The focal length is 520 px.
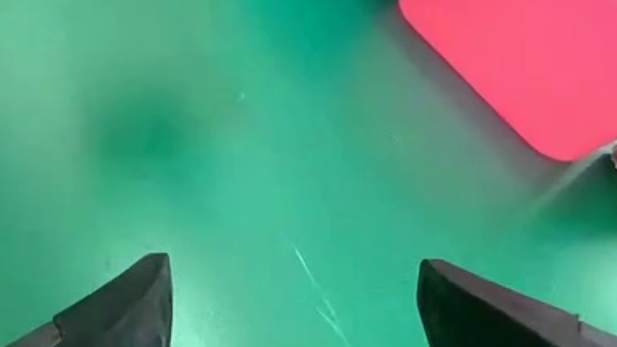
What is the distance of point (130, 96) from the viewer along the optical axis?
0.17 metres

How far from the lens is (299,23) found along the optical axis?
0.23m

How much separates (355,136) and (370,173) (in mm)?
16

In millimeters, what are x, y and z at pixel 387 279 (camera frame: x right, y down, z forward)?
(25, 34, 171)

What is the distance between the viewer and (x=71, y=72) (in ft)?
0.55

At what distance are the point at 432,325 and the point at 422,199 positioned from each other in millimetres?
97

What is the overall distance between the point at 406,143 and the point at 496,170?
40mm

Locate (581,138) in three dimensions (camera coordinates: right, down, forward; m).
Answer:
(0.108, -0.014, 0.220)

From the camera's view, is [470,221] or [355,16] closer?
[470,221]

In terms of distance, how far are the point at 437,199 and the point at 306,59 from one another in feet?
0.25

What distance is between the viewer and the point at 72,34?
0.18 m

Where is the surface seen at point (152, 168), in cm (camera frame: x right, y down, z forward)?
(-4.9, -0.1, 16.1)

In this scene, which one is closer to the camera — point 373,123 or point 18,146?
point 18,146

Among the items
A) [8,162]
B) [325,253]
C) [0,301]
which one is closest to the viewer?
[0,301]

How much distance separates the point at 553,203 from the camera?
22.2 centimetres

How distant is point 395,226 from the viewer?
185 mm

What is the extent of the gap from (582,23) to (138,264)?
17.5cm

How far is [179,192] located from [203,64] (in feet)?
0.19

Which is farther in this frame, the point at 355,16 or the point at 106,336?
the point at 355,16

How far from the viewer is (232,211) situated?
0.534ft

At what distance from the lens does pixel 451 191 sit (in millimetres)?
204

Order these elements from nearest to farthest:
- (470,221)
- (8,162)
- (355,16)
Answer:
(8,162) < (470,221) < (355,16)

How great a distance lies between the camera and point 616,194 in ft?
0.79
